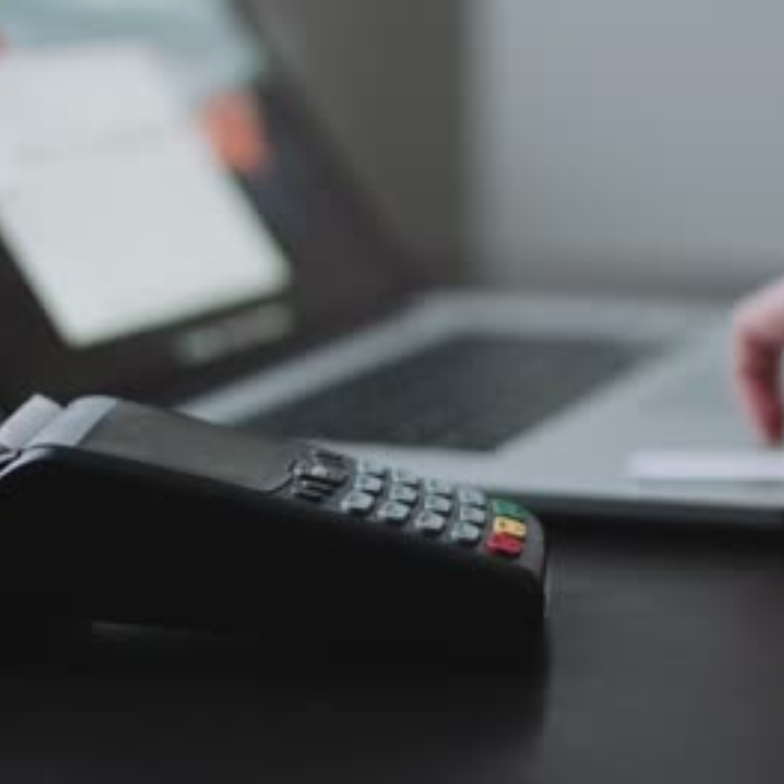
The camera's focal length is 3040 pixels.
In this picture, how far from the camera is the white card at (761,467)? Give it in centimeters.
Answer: 89.3 cm.
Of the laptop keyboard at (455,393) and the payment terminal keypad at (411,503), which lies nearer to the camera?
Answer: The payment terminal keypad.
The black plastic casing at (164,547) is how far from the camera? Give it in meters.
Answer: 0.742 m.
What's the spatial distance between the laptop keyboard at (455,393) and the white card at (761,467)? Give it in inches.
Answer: 6.9 in.
